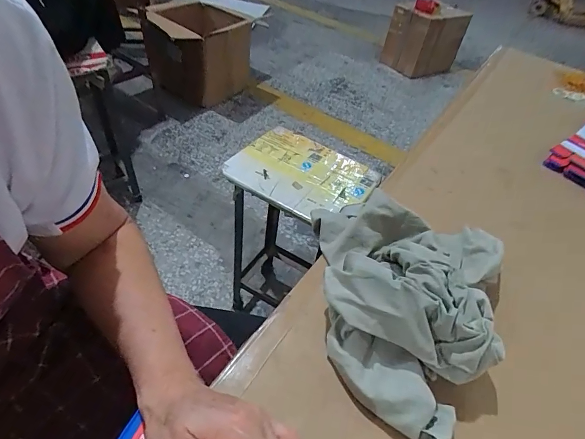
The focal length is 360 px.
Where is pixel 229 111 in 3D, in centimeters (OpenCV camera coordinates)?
(-31.7, -53.7, 180.0)

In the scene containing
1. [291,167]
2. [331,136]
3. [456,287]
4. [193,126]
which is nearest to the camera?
[456,287]

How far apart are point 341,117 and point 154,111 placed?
97.6cm

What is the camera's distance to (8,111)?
0.194m

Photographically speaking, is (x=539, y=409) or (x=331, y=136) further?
(x=331, y=136)

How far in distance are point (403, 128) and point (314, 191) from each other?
57.78 inches

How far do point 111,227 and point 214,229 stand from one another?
98.2cm

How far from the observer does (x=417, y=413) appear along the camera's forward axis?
0.295 metres

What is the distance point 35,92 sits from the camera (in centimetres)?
20.4

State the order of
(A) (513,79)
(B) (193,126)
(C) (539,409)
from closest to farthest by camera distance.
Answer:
(C) (539,409)
(A) (513,79)
(B) (193,126)

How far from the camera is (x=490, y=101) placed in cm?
107.5

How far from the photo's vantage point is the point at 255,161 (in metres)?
0.793

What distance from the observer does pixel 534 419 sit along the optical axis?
1.553 feet

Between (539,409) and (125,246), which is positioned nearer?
(125,246)

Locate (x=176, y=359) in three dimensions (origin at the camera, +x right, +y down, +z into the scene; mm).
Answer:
(-95, 114, 293)

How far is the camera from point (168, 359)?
0.290m

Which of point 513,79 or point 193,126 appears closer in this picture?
point 513,79

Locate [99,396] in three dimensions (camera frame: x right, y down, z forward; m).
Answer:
(-0.192, 0.176, 0.358)

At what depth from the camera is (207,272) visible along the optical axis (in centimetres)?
123.5

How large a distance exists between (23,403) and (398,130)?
1991 mm

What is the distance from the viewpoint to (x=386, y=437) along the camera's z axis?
31.0 centimetres

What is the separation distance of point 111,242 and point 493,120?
1173 millimetres

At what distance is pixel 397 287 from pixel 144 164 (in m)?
1.434
